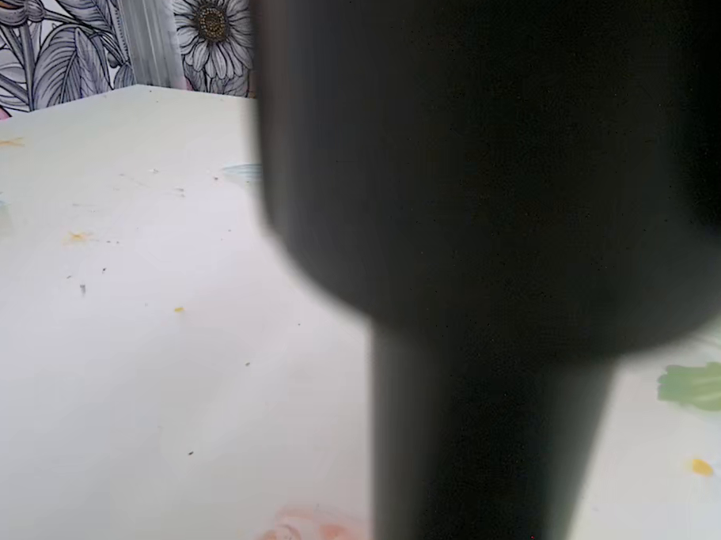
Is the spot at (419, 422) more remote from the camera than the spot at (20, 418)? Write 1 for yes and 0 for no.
0
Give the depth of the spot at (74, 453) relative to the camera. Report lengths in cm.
approx. 20.0 cm
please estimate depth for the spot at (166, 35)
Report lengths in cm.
approx. 70.6 cm
